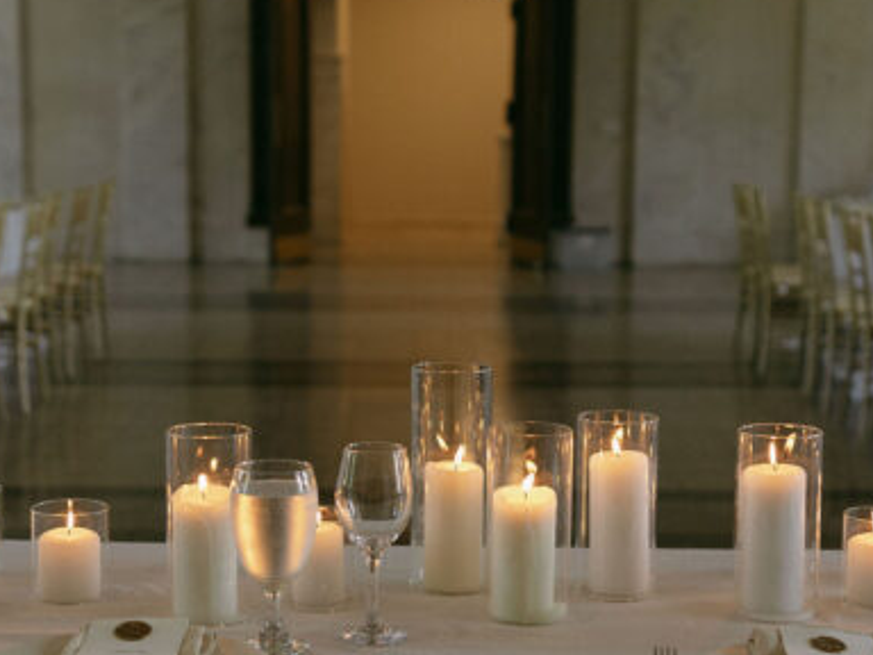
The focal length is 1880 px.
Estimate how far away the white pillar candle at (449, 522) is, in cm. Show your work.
Opposite edges: (459, 449), (459, 595)
Physical span ≈ 18.4 cm
Apparent span = 595 - 449 = 146 px
Depth = focal length * physical span / apparent span = 1880 * 18.4 / 146 = 236.9 cm
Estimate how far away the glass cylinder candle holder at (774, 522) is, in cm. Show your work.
Opposite edges: (780, 423), (774, 623)
Physical span ≈ 24.0 cm
Apparent span = sqrt((780 - 774)^2 + (623 - 423)^2) = 200 px
Depth = focal length * physical span / apparent span = 1880 * 24.0 / 200 = 225.6 cm
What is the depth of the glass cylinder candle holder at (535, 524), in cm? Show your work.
Opposite edges: (533, 422), (526, 626)
Physical span ≈ 24.1 cm
Apparent span = sqrt((533 - 526)^2 + (626 - 422)^2) = 204 px
Depth = focal length * physical span / apparent span = 1880 * 24.1 / 204 = 222.1 cm
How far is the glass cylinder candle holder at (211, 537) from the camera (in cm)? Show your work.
Opposite edges: (208, 423), (208, 625)
Physical span ≈ 24.0 cm
Apparent span = 625 - 423 = 202 px
Depth = focal length * physical span / apparent span = 1880 * 24.0 / 202 = 223.4 cm
